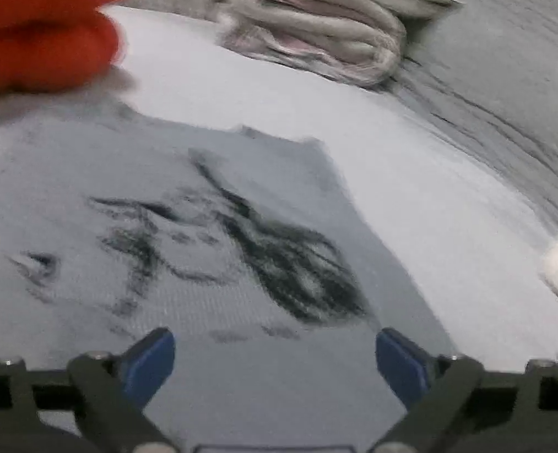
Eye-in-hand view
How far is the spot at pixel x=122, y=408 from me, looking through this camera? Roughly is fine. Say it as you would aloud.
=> Sixty-nine millimetres
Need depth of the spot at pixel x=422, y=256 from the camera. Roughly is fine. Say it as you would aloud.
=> Three hundred ninety-four millimetres
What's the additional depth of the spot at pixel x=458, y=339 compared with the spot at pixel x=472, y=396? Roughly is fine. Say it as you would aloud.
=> Two hundred seventeen millimetres
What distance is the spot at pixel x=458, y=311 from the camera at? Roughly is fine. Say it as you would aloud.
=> Three hundred thirty-four millimetres
